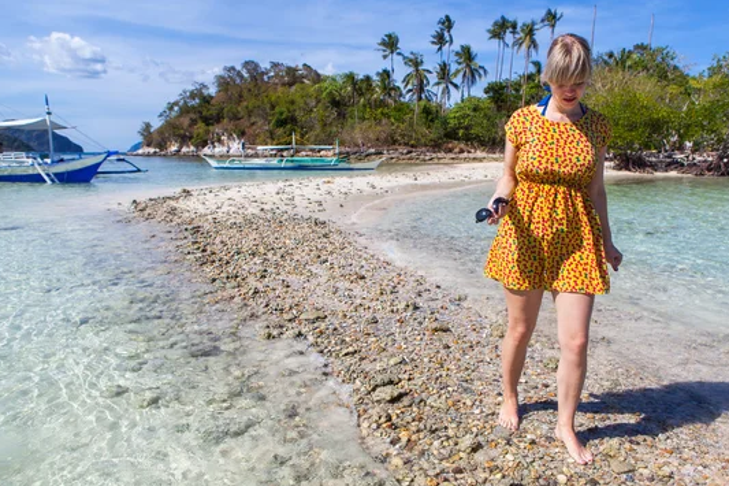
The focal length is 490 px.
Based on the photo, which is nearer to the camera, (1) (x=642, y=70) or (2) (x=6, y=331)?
(2) (x=6, y=331)

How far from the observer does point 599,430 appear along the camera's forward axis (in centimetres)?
289

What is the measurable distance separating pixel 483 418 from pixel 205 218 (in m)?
11.1

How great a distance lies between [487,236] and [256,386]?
7467mm

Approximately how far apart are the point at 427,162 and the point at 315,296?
47.1 m

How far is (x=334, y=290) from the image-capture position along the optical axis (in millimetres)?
6079

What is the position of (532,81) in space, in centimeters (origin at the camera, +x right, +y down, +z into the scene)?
(2069, -1984, 5995)

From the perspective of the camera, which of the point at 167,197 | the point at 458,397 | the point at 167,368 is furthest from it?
the point at 167,197

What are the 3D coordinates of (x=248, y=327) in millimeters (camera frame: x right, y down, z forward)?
(-1170, 854, 5012)

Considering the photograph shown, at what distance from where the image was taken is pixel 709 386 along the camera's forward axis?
140 inches

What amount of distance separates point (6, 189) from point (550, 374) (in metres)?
28.5

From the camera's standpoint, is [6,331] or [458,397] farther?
[6,331]

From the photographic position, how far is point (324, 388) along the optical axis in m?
3.67

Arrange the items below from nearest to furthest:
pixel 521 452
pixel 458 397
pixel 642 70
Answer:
pixel 521 452, pixel 458 397, pixel 642 70

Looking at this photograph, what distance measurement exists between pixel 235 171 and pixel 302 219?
29.1 m

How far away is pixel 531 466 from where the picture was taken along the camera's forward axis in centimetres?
257

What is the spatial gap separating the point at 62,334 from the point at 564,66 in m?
5.16

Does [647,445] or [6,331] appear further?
[6,331]

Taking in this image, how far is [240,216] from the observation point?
12.9m

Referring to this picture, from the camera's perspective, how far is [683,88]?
4301cm

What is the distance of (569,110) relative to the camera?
96.3 inches

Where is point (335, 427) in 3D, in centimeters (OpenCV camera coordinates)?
(-18, 117, 313)

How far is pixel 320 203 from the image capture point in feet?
51.9
